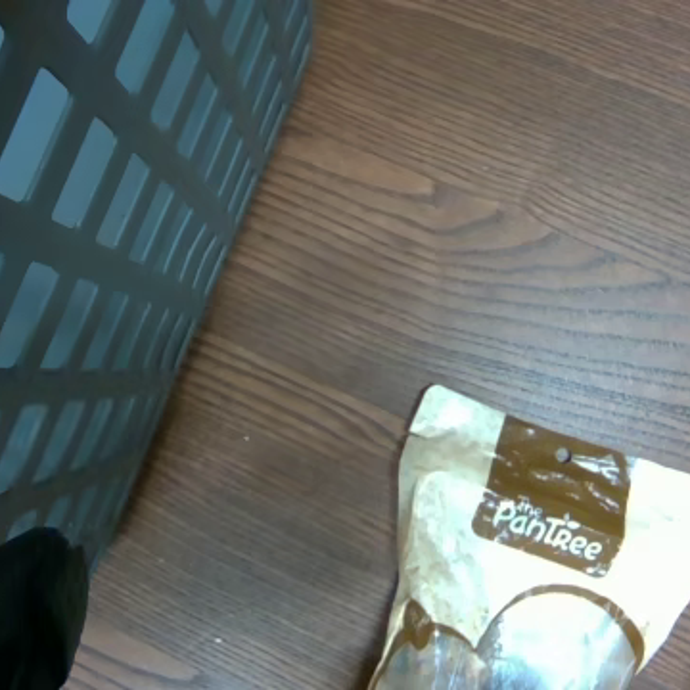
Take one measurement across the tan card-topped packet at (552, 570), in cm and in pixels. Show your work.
Physical span: about 14.3 cm
Edges: (399, 536), (687, 601)
Span in pixels = sqrt((687 - 399)^2 + (601 - 536)^2) = 295 px
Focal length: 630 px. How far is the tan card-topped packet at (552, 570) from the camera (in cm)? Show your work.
Distance from the camera = focal length * physical span / span in pixels = 630 * 14.3 / 295 = 30.5 cm
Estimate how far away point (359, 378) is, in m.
0.327
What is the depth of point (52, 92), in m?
0.133
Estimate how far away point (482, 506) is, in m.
0.301
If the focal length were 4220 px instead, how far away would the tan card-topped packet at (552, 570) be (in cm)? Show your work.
Distance from the camera = focal length * physical span / span in pixels = 4220 * 14.3 / 295 = 204.6 cm
